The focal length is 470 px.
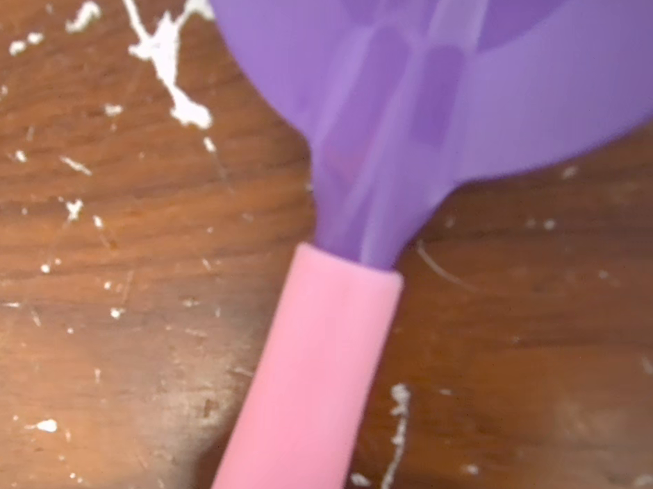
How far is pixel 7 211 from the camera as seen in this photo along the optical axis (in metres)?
0.10

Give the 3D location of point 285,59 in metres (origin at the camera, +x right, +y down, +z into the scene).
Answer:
(-0.008, -0.028, 0.081)

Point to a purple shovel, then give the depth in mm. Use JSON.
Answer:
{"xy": [349, 299], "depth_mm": 74}

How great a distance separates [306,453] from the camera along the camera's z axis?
73 mm

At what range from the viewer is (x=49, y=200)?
0.10 m

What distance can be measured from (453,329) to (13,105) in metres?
0.10

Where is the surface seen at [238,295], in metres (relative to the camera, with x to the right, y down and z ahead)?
(-0.018, 0.010, 0.094)

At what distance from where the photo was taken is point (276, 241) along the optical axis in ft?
0.30

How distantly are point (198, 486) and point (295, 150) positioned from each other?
7.3 cm

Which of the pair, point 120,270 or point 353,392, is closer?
point 353,392

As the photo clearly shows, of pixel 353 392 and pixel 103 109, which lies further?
pixel 103 109

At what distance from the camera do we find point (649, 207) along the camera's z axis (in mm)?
84

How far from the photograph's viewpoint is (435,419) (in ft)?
0.30

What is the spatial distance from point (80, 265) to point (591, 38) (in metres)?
0.10

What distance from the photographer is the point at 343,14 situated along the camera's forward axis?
0.08m

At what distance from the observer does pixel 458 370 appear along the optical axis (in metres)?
0.09

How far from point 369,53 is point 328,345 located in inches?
1.67
